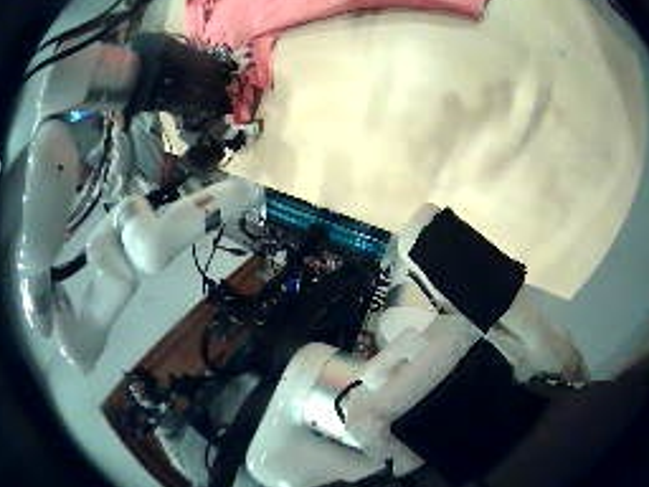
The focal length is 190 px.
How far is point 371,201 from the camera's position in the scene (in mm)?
296

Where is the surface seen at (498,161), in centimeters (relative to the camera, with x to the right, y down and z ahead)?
(22.1, -9.9, 17.0)

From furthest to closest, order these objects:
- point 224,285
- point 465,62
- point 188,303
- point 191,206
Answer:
point 188,303 > point 191,206 > point 224,285 > point 465,62

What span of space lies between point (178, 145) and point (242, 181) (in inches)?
12.40

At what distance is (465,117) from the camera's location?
0.163 meters

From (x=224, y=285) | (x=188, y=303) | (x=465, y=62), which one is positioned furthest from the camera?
(x=188, y=303)

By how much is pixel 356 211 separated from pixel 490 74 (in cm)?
28.3

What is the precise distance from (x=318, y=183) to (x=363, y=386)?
29.8cm

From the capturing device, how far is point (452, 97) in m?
0.157

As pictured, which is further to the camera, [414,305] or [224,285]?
[224,285]

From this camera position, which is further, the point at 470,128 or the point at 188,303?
the point at 188,303

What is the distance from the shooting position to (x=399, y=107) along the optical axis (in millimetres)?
196

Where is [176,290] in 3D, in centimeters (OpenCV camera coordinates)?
(-133.1, 45.5, 147.3)

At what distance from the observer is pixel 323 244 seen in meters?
0.480

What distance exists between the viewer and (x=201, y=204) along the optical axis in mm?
360

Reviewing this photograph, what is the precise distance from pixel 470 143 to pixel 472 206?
0.090 meters

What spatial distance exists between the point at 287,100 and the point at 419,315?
14.50 inches

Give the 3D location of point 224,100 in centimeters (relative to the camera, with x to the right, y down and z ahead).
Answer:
(-18.2, -24.2, 25.7)

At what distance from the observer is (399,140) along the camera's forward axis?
0.727ft

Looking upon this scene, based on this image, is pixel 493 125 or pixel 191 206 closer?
pixel 493 125

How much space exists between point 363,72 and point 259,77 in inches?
6.73

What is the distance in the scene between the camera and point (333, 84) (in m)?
0.214

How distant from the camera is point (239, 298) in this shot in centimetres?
29.5
